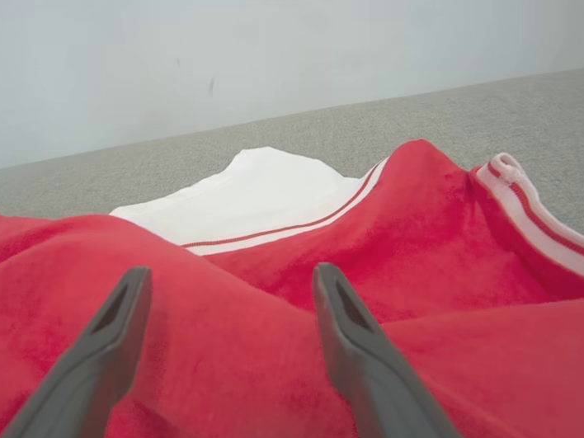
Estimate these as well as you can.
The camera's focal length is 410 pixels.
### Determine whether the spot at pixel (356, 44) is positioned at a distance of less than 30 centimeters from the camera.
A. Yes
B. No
B. No

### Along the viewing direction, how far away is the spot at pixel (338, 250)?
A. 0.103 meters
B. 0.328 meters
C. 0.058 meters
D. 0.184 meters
D. 0.184 meters

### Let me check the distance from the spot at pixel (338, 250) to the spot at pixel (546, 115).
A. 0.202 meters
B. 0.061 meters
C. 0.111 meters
A. 0.202 meters

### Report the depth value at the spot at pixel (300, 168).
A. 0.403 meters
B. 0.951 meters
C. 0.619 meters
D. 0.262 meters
D. 0.262 meters

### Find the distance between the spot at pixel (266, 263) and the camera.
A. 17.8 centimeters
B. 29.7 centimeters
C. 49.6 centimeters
A. 17.8 centimeters

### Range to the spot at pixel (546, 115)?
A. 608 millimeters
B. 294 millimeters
B. 294 millimeters

